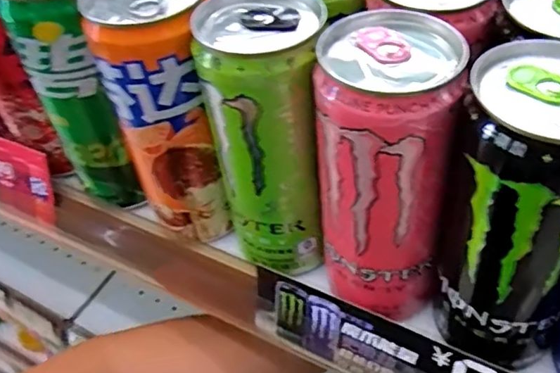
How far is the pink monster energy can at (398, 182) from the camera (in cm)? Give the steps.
Opposite edges: (406, 10), (354, 305)
Physical size ≈ 13.1 cm
Size in the image = √((406 - 354)² + (305 - 10)²) = 300 px
Focal length ≈ 560 px
Depth = focal length × physical size / size in the image = 560 × 13.1 / 300 = 24.5 cm
